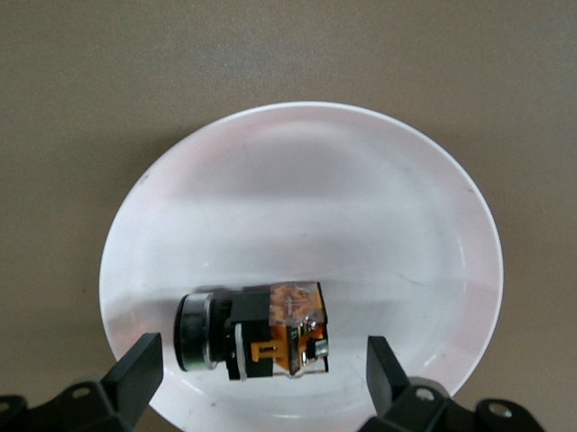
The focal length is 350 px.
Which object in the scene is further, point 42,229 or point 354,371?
point 354,371

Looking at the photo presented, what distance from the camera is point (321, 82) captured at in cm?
15.3

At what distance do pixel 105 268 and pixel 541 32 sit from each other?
0.709 feet

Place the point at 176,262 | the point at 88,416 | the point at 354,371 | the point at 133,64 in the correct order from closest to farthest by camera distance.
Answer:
the point at 88,416 → the point at 133,64 → the point at 176,262 → the point at 354,371

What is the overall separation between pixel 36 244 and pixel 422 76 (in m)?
0.198

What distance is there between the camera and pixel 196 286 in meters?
0.174

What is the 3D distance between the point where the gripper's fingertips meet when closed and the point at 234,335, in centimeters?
2.6

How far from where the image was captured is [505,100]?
6.25 inches

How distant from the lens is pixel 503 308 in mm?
190

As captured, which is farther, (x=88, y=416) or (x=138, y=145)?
(x=138, y=145)

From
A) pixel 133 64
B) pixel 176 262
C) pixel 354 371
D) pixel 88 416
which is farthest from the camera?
pixel 354 371

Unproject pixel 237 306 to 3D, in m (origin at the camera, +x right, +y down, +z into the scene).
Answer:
(-0.024, 0.040, 0.155)

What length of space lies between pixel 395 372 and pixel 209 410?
0.119 metres

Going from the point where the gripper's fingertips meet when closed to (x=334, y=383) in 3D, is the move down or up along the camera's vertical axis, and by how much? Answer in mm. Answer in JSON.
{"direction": "down", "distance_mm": 34}

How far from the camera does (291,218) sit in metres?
0.167

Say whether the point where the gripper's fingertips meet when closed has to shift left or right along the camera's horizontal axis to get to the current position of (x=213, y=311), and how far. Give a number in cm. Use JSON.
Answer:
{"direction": "left", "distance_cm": 2.4}

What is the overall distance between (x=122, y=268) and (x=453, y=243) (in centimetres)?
15.6

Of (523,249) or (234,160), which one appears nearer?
(234,160)

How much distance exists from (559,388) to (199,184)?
0.239m

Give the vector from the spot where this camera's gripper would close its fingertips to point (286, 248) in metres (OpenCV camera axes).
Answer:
(0.009, -0.044, 0.008)

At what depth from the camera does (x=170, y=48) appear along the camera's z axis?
146 millimetres

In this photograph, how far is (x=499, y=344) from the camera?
0.645ft

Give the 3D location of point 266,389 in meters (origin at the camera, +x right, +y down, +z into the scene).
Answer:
(-0.013, 0.096, 0.193)

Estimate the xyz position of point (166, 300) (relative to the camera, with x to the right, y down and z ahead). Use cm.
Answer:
(-6.2, 4.1, 17.3)

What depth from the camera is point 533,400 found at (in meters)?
0.210

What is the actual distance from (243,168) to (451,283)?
11.8cm

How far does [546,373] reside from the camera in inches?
8.03
